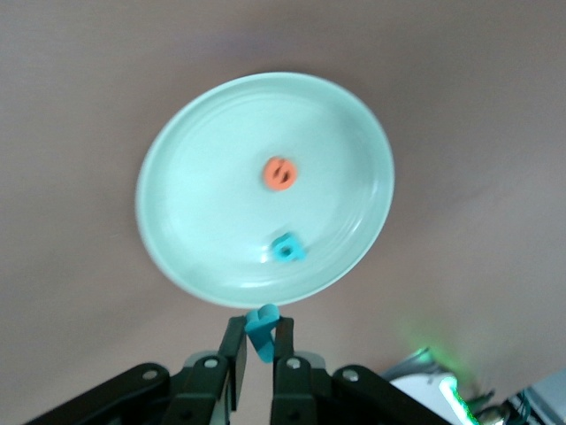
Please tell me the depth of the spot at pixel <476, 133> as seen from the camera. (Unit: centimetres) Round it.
About 31 centimetres
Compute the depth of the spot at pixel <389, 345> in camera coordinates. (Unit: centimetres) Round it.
About 43 centimetres
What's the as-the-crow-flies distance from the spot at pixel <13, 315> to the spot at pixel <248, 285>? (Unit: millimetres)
About 196 millimetres
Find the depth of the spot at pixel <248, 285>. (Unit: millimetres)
About 310 millimetres
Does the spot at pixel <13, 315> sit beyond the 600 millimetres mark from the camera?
Nope
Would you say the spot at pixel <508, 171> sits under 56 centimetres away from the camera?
Yep
